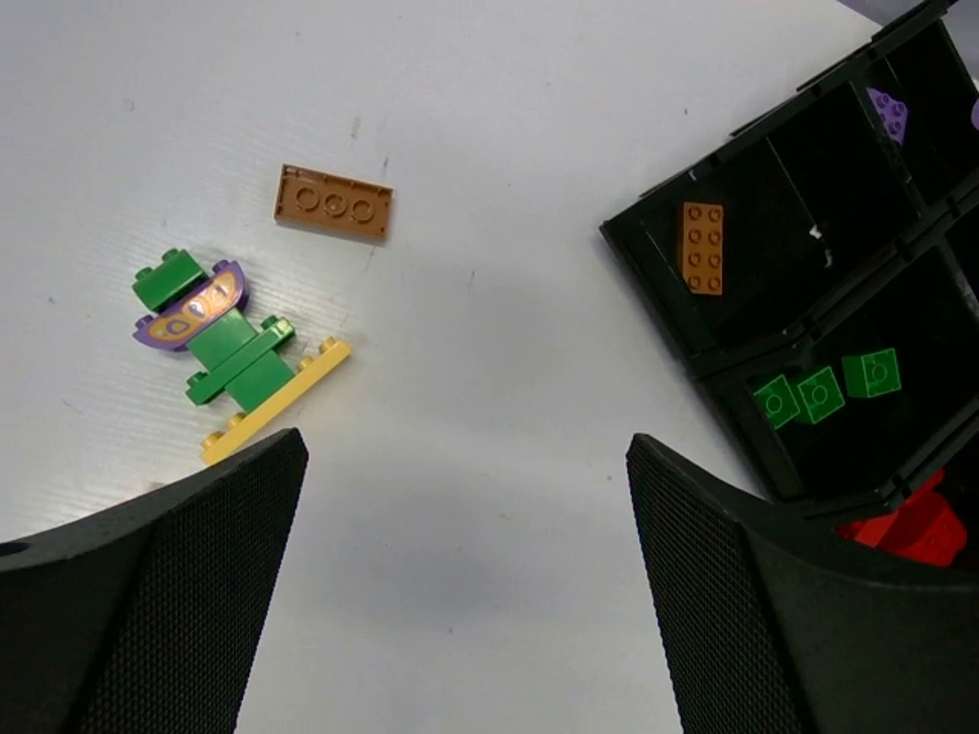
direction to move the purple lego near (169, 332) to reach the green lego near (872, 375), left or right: right
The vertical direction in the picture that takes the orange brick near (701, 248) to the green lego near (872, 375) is down.
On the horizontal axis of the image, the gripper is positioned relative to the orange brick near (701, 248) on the left.
